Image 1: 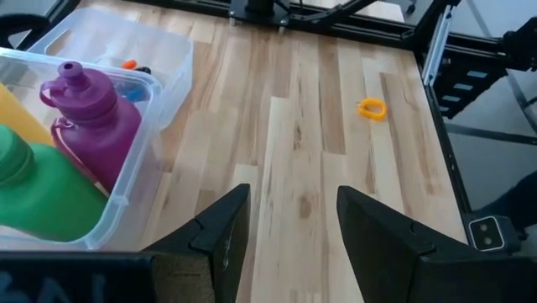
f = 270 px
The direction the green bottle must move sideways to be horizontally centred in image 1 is right.
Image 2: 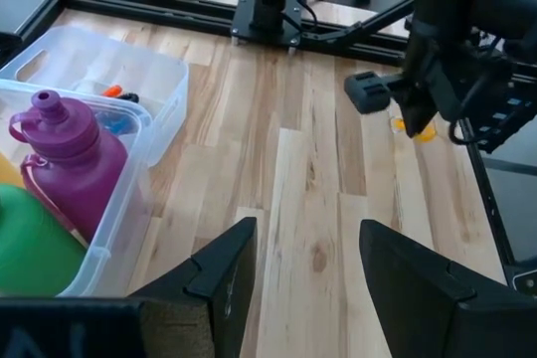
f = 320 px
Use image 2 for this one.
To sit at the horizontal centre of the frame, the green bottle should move right.
